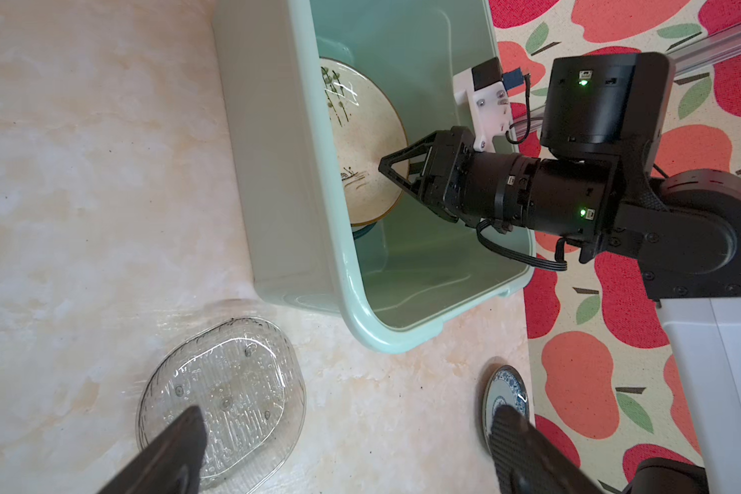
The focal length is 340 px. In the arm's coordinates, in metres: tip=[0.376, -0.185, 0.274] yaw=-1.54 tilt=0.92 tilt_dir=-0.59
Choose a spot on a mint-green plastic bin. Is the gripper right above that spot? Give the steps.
Mint-green plastic bin: at (379, 3)
Spot straight below the gripper: (165, 350)
Offset right in the image ≈ 0.176 m
Offset up in the image ≈ 0.377 m
Image right, in the arm's axes = (cos(yaw), sin(yaw)) = (cos(-1.54), sin(-1.54)) = (0.031, -1.000)
Image up, in the arm's axes = (-sin(yaw), cos(yaw)) = (1.000, 0.031)
Move = offset right * image right + offset up * image up = 0.176 * (0.031, -1.000) + 0.377 * (1.000, 0.031) = (0.382, -0.164) m
Target = tip + move = (0.376, -0.185) + (0.382, -0.164) = (0.758, -0.349) m
Distance to move = sqrt(0.382^2 + (-0.164)^2) = 0.416 m
Lined up (within 0.02 m)? 0.416 >= 0.02, so no
